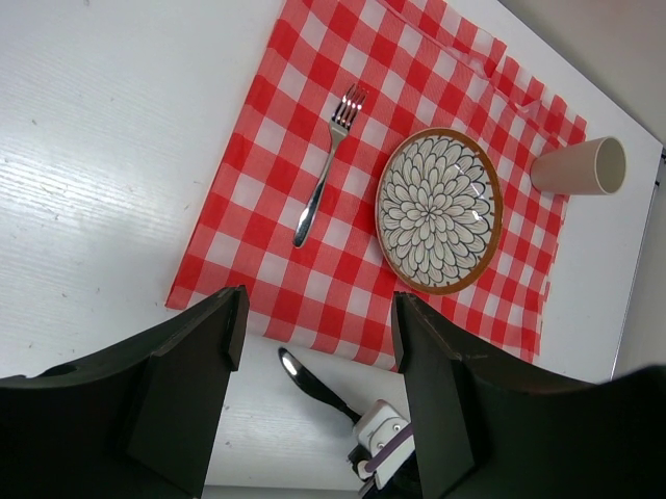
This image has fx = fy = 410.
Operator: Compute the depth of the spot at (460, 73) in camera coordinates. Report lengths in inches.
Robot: Estimated at 21 inches.
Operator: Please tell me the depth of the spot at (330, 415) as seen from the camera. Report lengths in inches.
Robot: Estimated at 19 inches.
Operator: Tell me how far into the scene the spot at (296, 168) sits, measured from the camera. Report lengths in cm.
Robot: It's roughly 44 centimeters from the lens.
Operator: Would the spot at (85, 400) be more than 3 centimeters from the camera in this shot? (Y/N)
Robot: Y
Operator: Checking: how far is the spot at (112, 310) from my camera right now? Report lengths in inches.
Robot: Roughly 15 inches.
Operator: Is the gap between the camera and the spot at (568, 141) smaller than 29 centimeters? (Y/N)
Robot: N
